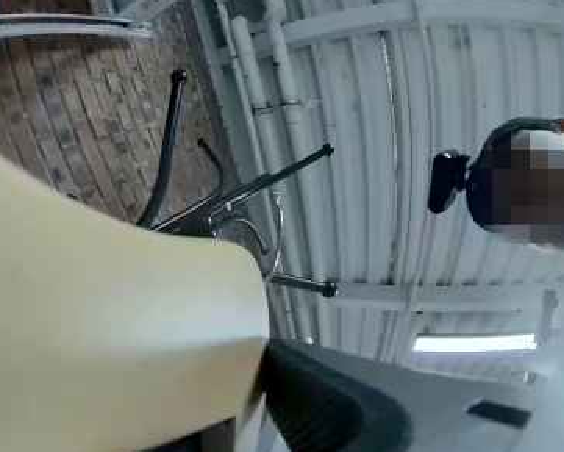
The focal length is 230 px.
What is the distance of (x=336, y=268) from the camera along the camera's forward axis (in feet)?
6.959

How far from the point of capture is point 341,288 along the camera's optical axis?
2119mm

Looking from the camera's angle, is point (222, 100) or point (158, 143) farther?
point (222, 100)

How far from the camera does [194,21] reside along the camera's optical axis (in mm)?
1008

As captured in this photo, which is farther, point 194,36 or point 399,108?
point 399,108

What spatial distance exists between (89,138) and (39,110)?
17.2 cm

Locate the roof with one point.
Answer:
(486, 55)

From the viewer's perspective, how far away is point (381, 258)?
194.4 centimetres

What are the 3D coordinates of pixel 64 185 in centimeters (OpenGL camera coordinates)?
(-59.4, 11.5, -48.2)

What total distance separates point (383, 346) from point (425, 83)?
2.523 metres

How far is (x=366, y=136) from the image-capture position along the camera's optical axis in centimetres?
151.3

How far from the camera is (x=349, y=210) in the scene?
1.811 meters

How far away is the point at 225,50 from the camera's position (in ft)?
4.008

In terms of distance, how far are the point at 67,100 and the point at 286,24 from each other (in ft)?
3.933

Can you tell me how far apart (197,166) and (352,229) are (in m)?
1.299

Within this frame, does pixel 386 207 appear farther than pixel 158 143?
Yes

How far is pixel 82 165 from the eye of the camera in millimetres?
529

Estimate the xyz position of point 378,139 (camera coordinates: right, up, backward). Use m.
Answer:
(0.653, 0.562, -1.503)
